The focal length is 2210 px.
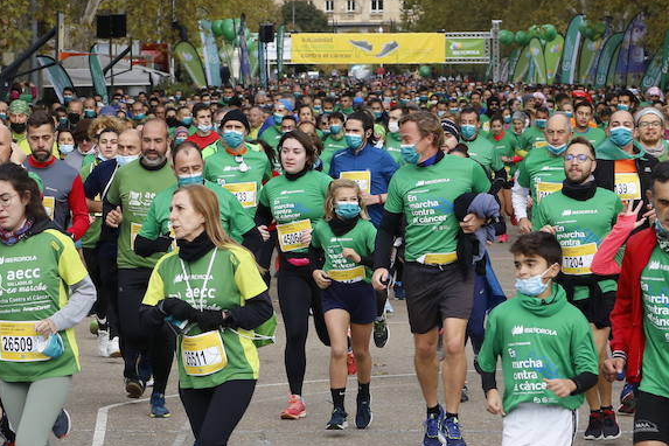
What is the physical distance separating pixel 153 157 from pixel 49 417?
5.19 metres

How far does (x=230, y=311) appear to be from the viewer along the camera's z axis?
29.7 feet

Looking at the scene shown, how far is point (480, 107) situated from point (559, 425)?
94.3ft

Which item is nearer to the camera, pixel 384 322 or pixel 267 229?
pixel 267 229

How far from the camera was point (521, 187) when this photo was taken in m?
15.1

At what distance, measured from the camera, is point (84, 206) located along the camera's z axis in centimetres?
1308

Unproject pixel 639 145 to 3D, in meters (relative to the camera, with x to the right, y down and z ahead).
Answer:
(1.94, -0.50, 14.18)

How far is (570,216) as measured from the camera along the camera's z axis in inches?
490

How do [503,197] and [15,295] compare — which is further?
[503,197]

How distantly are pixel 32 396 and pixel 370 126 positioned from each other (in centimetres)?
687

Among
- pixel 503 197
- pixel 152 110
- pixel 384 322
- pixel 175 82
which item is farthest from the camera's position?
pixel 175 82

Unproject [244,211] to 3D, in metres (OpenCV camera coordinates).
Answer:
(-0.55, -0.07, 13.58)

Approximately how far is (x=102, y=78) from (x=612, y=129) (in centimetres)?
3473

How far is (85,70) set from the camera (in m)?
53.3

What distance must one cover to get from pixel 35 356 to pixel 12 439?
2.01 meters

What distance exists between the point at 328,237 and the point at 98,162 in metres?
4.00

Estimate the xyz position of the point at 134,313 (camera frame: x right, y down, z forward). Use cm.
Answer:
(-127, 58, 1405)

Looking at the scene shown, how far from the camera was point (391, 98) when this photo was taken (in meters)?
46.5

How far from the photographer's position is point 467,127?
27.0 m

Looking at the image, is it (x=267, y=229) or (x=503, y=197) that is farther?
(x=503, y=197)

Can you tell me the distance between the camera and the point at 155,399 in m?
13.4

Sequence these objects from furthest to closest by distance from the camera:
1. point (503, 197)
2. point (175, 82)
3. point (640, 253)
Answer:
point (175, 82) → point (503, 197) → point (640, 253)

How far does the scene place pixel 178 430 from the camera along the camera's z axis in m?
13.0
